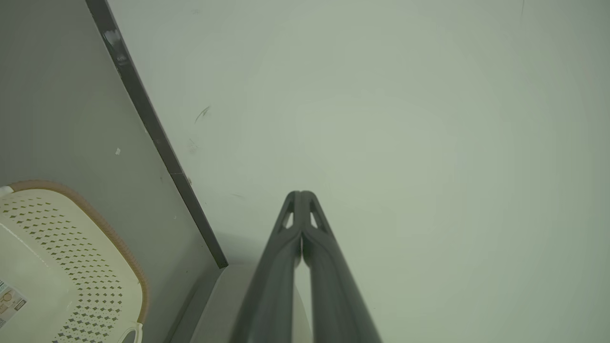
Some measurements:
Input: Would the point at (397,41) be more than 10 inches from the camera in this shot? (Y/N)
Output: Y
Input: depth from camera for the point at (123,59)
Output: The camera is 52.2 centimeters from the point at (123,59).
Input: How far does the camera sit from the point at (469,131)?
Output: The point at (469,131) sits about 51.6 centimeters away.
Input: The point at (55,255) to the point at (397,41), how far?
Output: ~71.0 centimeters
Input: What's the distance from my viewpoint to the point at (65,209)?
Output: The point at (65,209) sits about 31.4 centimeters away.
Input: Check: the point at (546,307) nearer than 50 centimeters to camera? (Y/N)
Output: N
